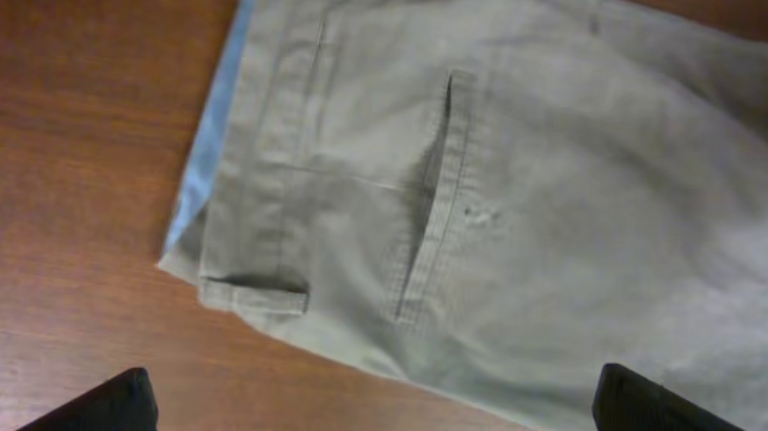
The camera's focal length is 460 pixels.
Query: The fabric located at (513, 209): how far in front of the fingers, along the direction the hand points? (Unit: m) Roughly is fine. Answer in a sentence.
Result: I'd say 0.18 metres.
Query: Compared with the jaws, is the fabric located at (513, 209) on the left or the right? Tell me briefly.
Result: Should be right.
